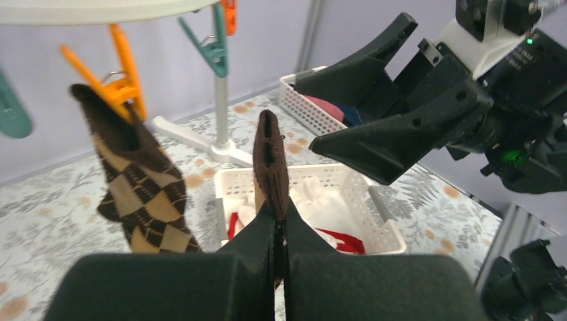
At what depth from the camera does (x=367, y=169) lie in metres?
0.243

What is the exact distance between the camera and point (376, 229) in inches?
21.18

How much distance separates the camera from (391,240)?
1.635 feet

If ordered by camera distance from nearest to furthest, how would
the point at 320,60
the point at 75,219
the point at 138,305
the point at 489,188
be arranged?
the point at 138,305 < the point at 75,219 < the point at 489,188 < the point at 320,60

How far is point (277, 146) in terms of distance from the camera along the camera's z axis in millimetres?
117

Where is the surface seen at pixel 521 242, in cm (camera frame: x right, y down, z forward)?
(53.4, 17.8, 64.3)

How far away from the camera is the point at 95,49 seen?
20.25 inches

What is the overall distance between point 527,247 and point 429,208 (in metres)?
0.217

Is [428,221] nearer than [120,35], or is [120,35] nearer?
[120,35]

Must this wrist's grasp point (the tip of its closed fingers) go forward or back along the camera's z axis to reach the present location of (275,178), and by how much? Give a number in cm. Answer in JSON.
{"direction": "back", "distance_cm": 3.9}

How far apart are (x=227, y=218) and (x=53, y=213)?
296mm

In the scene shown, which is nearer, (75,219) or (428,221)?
(75,219)

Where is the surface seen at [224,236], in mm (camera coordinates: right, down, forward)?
(-92, 111, 438)

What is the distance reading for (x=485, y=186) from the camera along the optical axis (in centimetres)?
76.0

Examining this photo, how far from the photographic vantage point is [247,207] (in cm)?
54.6

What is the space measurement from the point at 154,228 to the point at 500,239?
71.3cm

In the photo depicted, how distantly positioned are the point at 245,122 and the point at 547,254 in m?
0.659

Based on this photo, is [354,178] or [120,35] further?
[354,178]

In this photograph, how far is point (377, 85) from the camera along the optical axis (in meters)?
0.291

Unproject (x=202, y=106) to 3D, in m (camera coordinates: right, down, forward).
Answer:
(-0.225, -0.156, 0.787)

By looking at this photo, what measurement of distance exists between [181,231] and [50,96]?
1.372 feet

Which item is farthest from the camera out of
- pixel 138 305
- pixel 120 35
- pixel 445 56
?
pixel 445 56

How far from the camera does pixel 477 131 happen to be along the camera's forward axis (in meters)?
0.271

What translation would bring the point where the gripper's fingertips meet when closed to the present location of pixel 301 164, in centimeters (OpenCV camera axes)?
(4.3, -1.7, 55.0)

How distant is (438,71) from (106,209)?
0.331m

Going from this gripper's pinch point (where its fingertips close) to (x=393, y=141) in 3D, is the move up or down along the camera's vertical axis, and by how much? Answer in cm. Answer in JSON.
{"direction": "up", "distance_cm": 3.6}

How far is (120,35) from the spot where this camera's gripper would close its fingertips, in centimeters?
12.3
